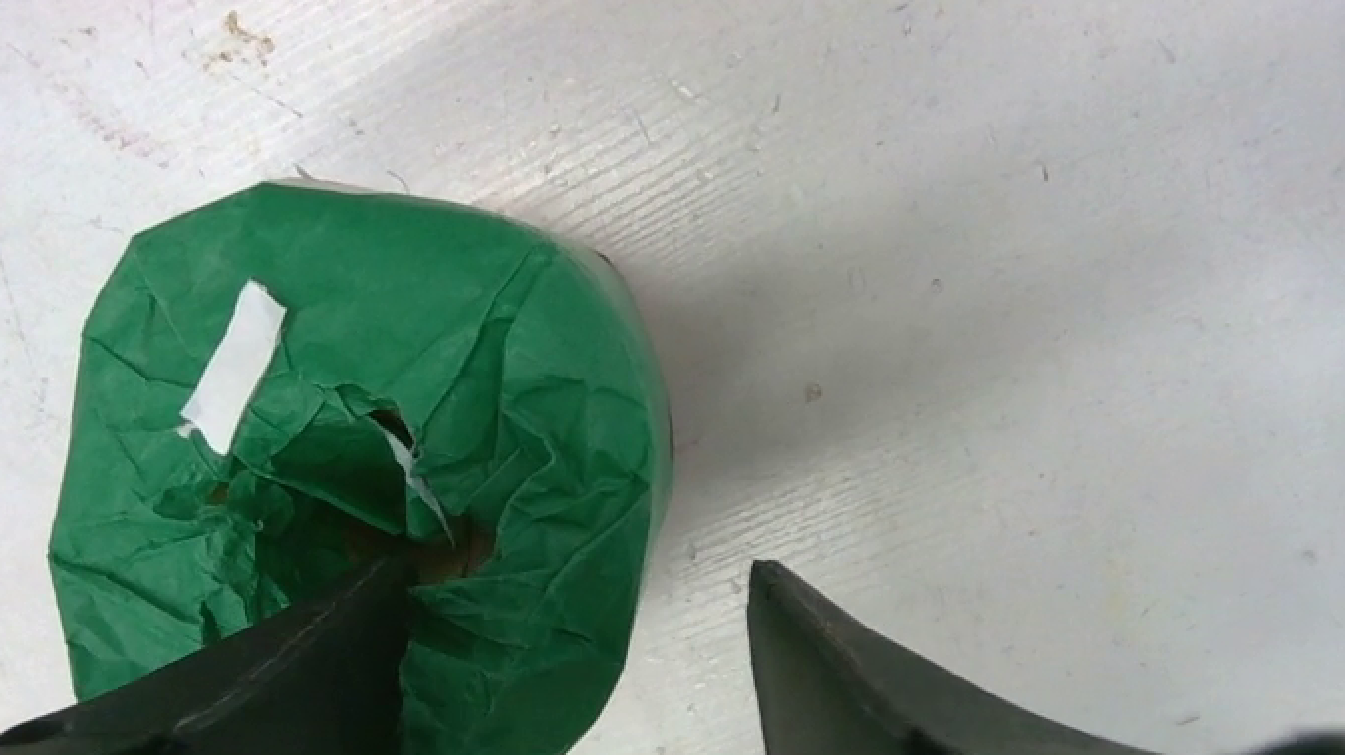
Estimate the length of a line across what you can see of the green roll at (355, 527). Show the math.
Actual size ≈ 9.2 cm
Edges: (68, 452), (634, 601)
Size in pixels = √((634 − 68)² + (601 − 452)²) = 585 px
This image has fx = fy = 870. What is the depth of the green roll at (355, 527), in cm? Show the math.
Distance = focal length × actual size ÷ size in pixels = 870 × 9.2 ÷ 585 = 13.7 cm
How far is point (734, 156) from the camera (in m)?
0.230
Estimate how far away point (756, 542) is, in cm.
25.5
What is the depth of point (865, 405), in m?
0.242
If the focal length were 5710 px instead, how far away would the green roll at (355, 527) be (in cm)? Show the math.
Distance = focal length × actual size ÷ size in pixels = 5710 × 9.2 ÷ 585 = 89.8 cm
